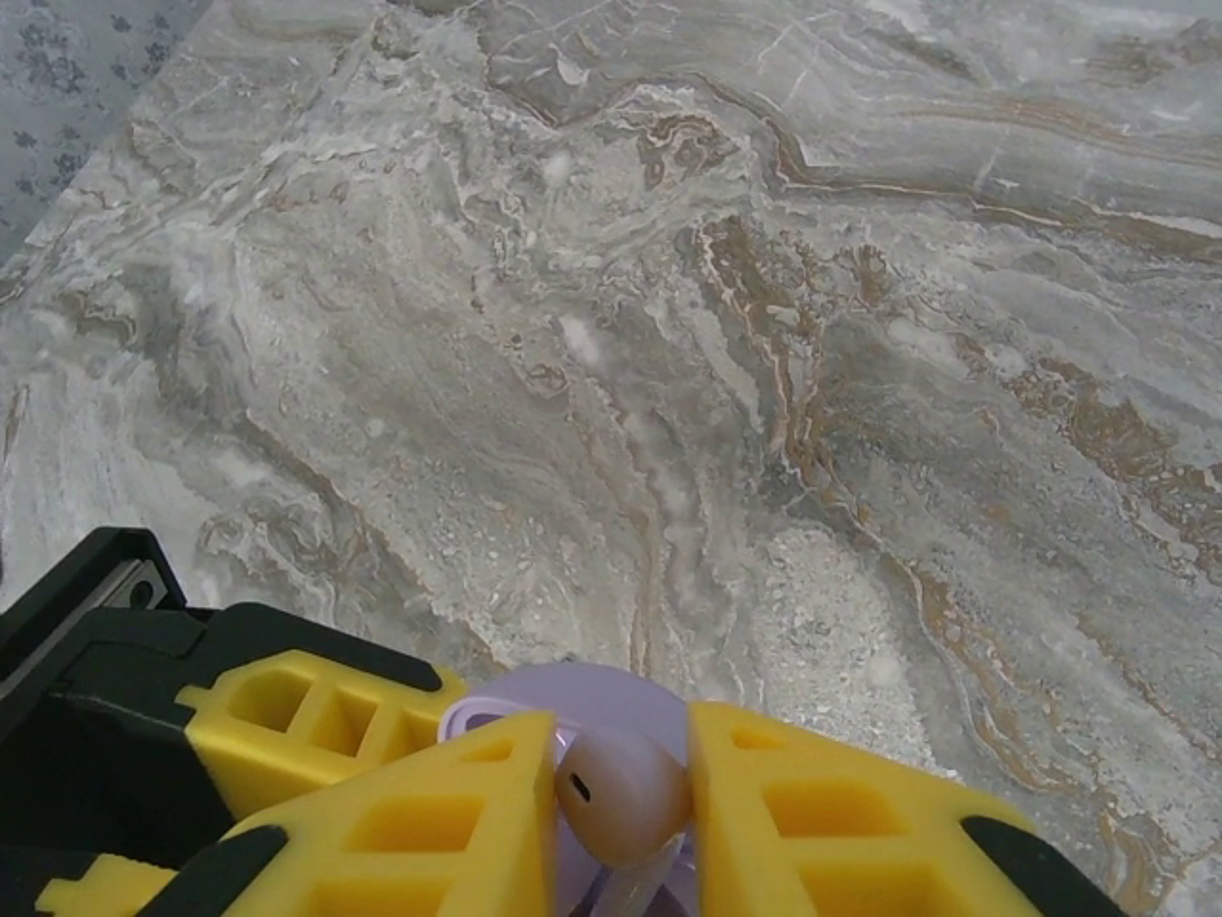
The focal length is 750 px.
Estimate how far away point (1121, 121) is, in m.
0.325
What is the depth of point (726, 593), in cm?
30.2
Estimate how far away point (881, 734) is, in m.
0.269
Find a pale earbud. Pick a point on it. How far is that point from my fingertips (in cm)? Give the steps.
Where the fingertips would meet: pixel (622, 741), depth: about 9.4 cm
Pale earbud: pixel (621, 788), depth: about 8.5 cm
Ahead = object depth - fingertip depth = 8.5 - 9.4 = -0.9 cm
Right of the fingertips: about 0.0 cm
Down from the fingertips: about 0.2 cm
Straight-line distance = sqrt(ahead^2 + right^2 + down^2) = sqrt((-0.9)^2 + 0.0^2 + 0.2^2) = 0.9 cm
